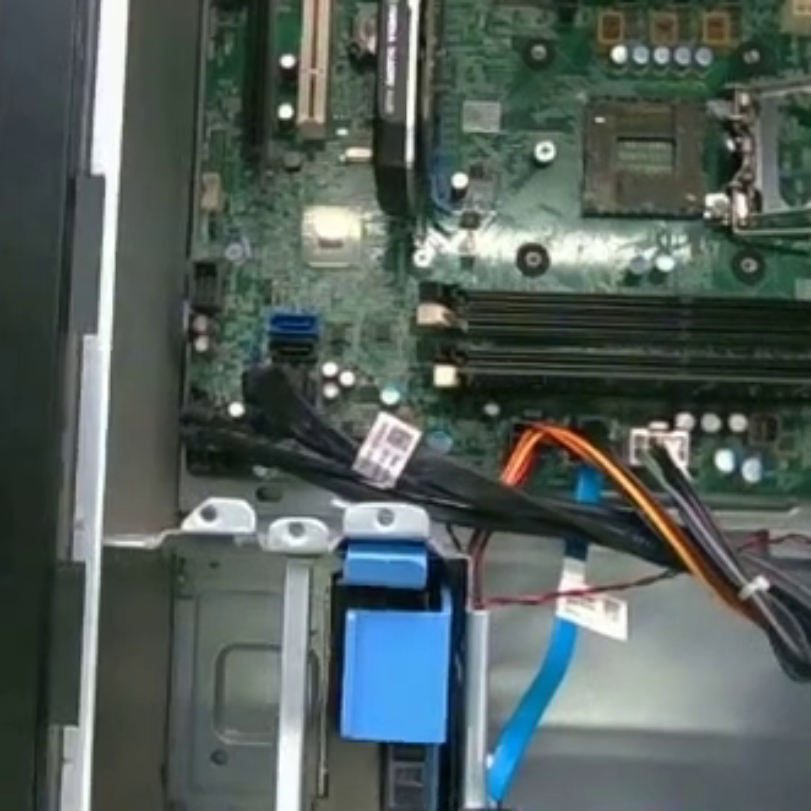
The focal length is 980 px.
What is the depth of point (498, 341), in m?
0.330
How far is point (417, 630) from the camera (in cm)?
19.6
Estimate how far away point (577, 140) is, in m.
0.342
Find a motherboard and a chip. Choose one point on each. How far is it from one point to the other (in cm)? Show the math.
Motherboard: at (483, 172), depth ≈ 34.3 cm
Chip: at (643, 143), depth ≈ 34.1 cm
Offset in the image plane ≈ 5.7 cm
Depth offset = 34.3 - 34.1 = 0.2 cm
Straight-line distance = √(offset in the image plane² + depth offset²) = √(5.7² + 0.2²) = 5.7 cm
